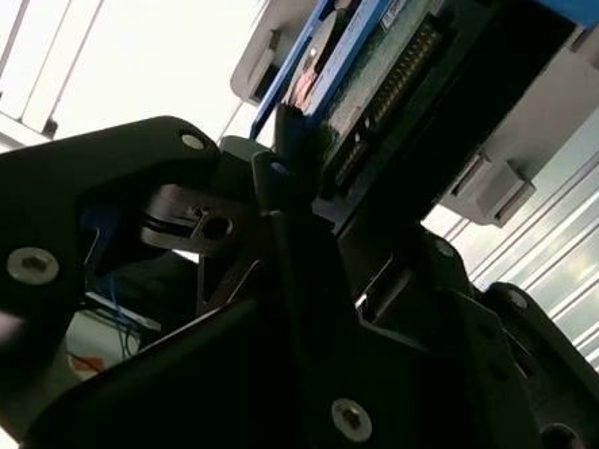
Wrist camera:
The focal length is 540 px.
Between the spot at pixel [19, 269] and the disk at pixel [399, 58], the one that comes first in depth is the spot at pixel [19, 269].
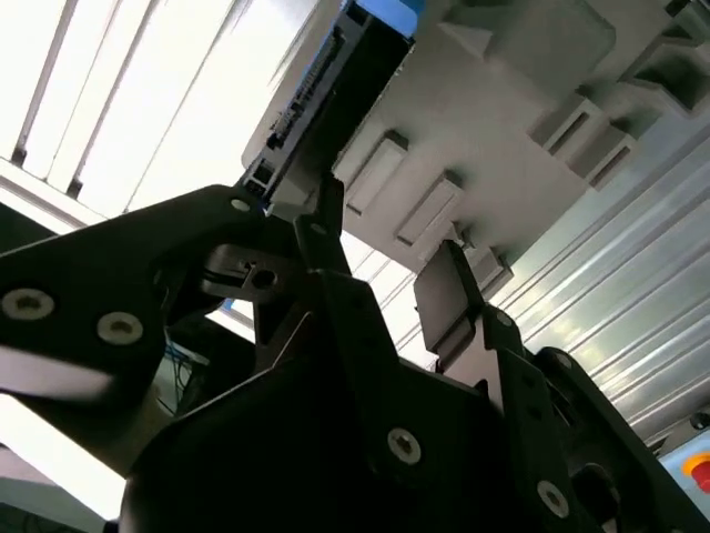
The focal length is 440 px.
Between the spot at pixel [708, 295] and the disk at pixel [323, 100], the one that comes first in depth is the disk at pixel [323, 100].
